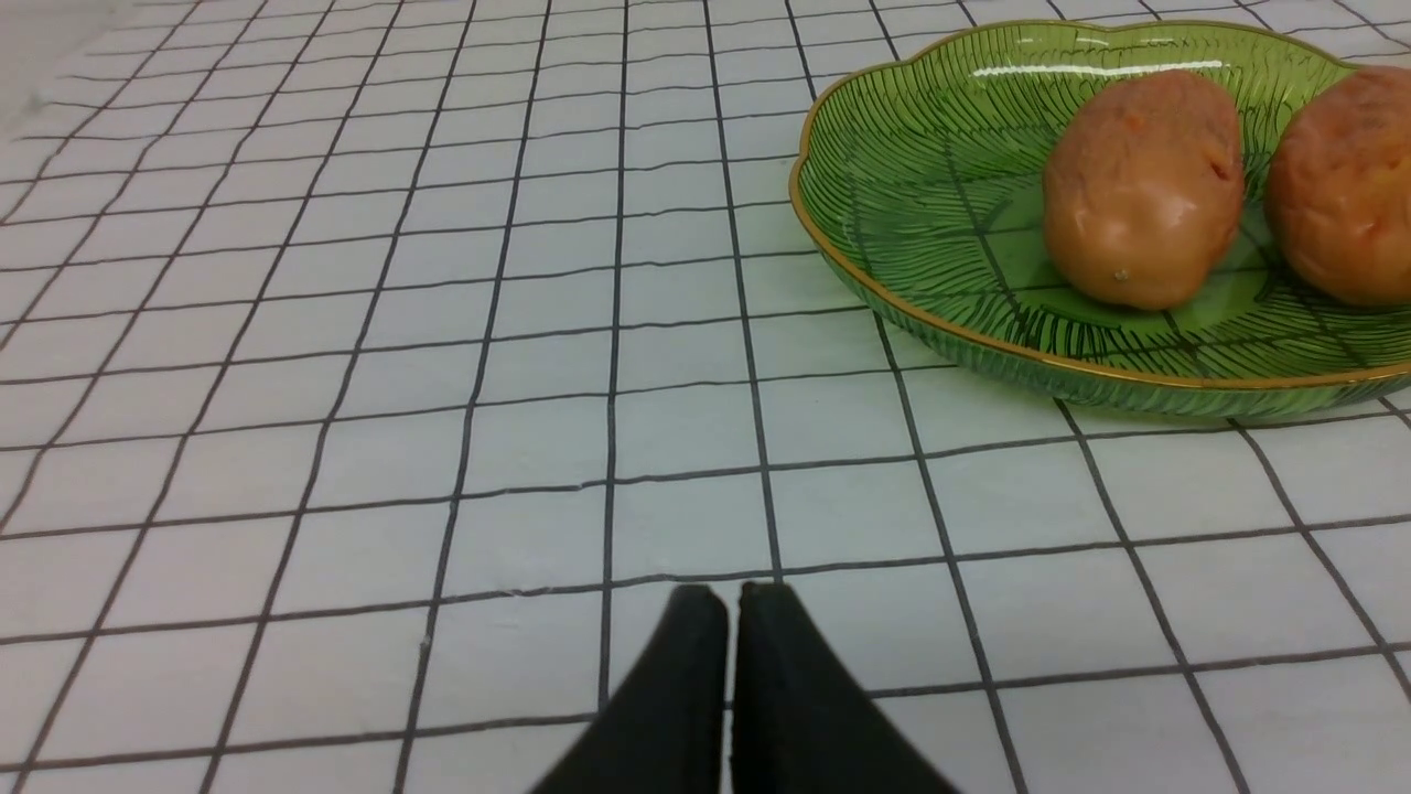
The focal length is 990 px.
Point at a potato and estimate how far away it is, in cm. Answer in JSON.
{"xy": [1143, 169], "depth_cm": 31.5}
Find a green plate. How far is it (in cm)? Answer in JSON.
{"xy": [933, 130], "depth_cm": 43.3}
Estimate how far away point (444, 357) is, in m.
0.360
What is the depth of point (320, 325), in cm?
37.9
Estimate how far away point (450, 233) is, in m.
0.422
